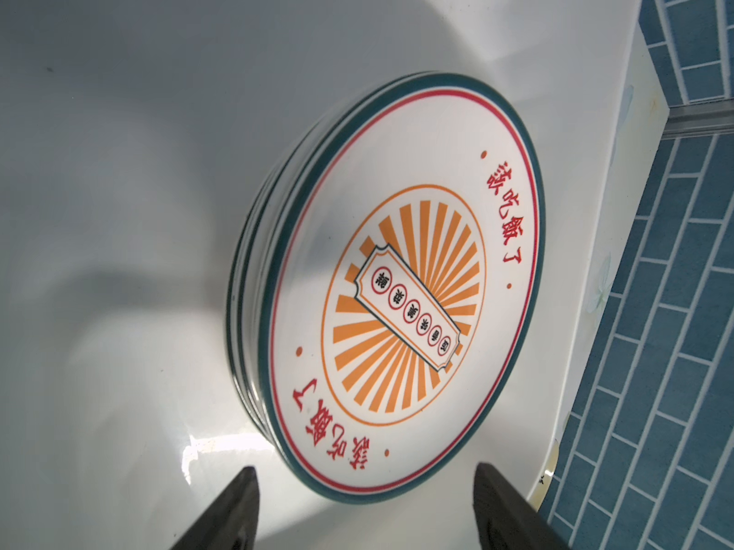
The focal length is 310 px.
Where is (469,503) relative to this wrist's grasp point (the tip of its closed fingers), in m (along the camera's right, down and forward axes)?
(0.076, 0.097, 0.123)

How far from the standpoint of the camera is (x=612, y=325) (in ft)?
1.773

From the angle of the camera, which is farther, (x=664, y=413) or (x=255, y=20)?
(x=664, y=413)

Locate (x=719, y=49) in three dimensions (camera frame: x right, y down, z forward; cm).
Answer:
(39.9, -23.7, 37.6)

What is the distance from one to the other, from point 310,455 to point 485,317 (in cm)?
12.7

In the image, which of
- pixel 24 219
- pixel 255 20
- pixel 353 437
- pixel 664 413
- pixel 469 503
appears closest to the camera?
pixel 24 219

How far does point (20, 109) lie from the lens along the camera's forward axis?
8.6 centimetres

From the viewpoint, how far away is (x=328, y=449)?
0.421 feet

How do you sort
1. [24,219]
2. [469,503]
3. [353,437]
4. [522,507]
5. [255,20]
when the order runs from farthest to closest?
[469,503], [353,437], [255,20], [24,219], [522,507]

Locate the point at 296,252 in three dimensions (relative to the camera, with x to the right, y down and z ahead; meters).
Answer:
(-0.023, -0.006, 0.100)

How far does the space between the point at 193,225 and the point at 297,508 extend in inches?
6.46

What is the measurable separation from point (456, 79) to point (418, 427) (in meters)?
0.161

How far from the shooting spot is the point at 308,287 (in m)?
0.108

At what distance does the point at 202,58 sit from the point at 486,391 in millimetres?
212

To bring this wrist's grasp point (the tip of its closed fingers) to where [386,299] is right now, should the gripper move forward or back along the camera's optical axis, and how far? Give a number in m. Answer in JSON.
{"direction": "forward", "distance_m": 0.055}

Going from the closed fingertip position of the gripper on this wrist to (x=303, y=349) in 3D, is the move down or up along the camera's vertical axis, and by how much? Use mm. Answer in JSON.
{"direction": "up", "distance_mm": 32}

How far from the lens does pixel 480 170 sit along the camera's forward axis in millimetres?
152

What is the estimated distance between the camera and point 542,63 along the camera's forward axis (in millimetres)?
164

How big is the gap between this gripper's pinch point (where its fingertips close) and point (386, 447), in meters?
0.074

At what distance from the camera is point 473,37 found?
17.3cm

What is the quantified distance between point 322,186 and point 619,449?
2.240ft

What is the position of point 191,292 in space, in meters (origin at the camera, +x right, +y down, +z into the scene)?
(-0.069, 0.007, 0.120)

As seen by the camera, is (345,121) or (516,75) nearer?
(345,121)

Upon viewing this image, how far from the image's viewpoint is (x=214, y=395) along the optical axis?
13.5cm

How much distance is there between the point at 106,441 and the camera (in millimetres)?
112

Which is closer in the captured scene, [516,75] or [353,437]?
[353,437]

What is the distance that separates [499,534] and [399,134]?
0.119 m
